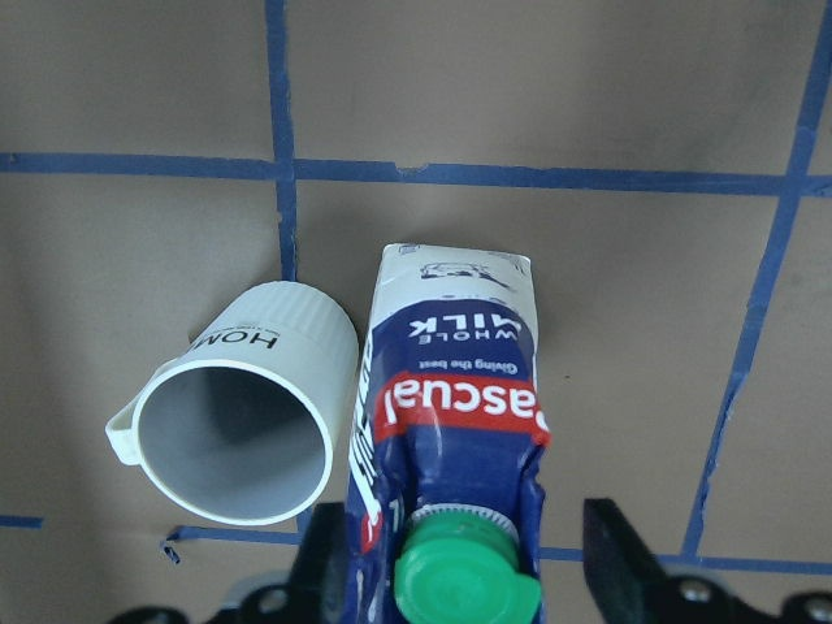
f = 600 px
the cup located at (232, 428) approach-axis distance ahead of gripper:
14.6 cm
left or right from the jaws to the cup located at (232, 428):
left
